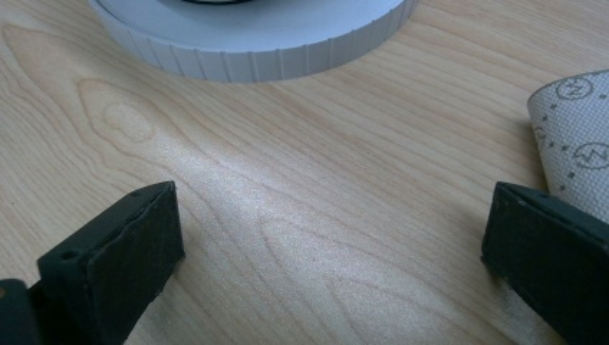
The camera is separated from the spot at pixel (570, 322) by 0.061 m.
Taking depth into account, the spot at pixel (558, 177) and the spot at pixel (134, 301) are 0.116 m apart.
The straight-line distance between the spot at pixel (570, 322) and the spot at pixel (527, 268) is 0.012 m.
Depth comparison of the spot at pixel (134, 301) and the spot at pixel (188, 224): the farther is the spot at pixel (188, 224).
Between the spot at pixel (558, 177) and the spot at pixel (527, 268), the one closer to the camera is the spot at pixel (527, 268).
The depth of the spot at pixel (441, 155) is 0.110 m.
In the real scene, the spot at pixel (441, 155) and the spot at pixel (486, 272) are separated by 0.040 m, point to point.
